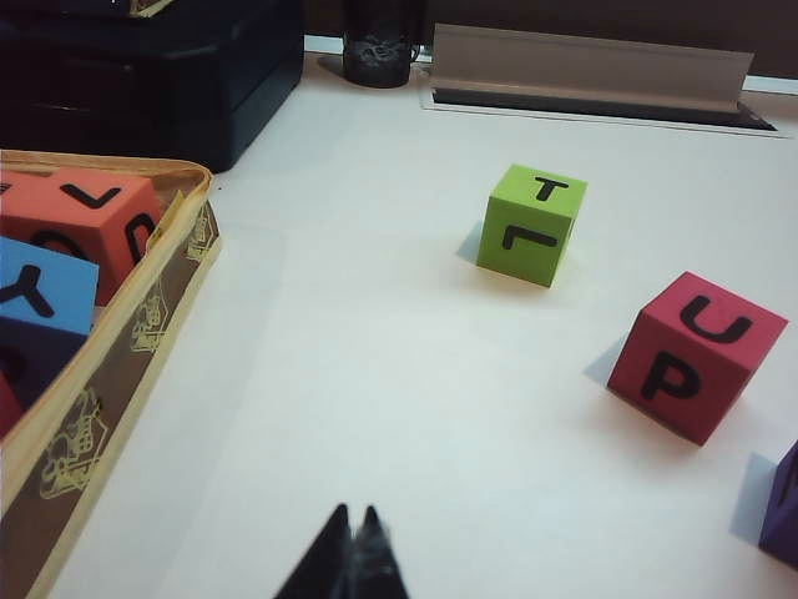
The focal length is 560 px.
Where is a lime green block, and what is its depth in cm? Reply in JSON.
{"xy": [533, 225], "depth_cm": 33.2}
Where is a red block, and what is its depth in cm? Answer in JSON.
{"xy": [697, 356], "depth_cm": 24.7}
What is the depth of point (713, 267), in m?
0.388
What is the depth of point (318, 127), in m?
0.517
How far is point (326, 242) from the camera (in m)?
0.372
